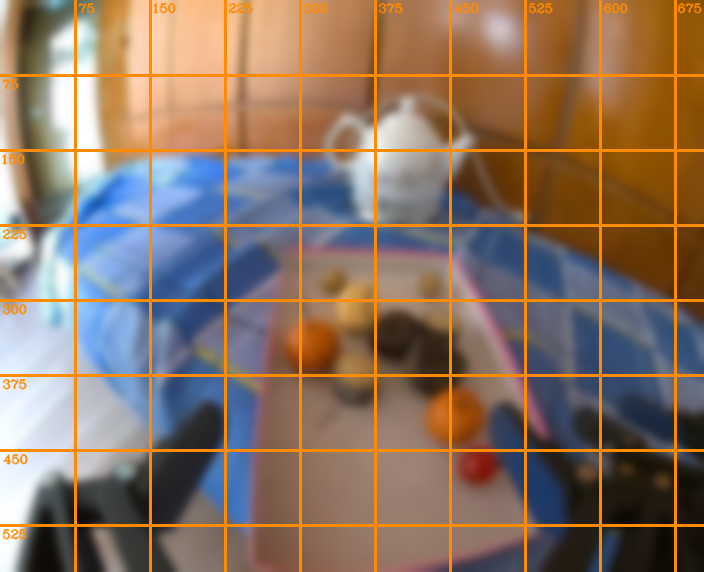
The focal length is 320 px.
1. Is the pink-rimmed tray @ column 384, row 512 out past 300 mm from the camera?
no
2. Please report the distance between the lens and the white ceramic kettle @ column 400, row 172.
roughly 425 mm
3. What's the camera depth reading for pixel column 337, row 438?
roughly 192 mm
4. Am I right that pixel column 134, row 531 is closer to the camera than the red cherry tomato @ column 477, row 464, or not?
yes
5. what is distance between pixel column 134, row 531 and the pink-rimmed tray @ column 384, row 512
roughly 156 mm
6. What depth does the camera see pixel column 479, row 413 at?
roughly 180 mm
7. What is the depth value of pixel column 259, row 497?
roughly 139 mm
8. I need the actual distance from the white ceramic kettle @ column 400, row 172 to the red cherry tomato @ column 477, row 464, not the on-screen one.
roughly 379 mm
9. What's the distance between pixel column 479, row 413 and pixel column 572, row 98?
roughly 566 mm
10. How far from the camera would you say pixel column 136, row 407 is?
roughly 274 mm
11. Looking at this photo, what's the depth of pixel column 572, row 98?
roughly 387 mm
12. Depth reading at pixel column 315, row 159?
roughly 725 mm
